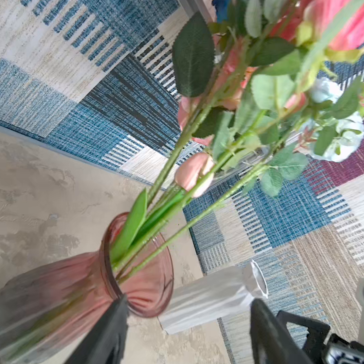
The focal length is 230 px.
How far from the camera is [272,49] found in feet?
0.563

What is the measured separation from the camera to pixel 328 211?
0.678m

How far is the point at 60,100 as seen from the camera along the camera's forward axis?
0.443 m

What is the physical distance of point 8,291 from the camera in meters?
0.272

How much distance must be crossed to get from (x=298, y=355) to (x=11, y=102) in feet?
1.686

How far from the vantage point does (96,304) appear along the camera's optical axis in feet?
0.739

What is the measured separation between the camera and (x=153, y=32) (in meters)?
0.393

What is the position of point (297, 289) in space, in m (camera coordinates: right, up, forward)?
(0.349, -0.304, 0.675)

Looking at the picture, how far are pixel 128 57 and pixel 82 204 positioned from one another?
0.288 m

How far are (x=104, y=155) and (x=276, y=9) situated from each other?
1.686ft

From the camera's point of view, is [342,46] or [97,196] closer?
[342,46]

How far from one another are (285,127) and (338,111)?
6.1 centimetres

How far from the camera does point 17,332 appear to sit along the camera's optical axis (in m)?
0.255

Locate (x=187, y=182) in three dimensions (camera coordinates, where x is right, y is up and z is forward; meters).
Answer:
(0.005, 0.000, 0.209)

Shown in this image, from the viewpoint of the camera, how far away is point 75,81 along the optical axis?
0.422 m

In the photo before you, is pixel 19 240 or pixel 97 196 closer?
pixel 19 240

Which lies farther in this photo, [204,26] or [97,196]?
[97,196]
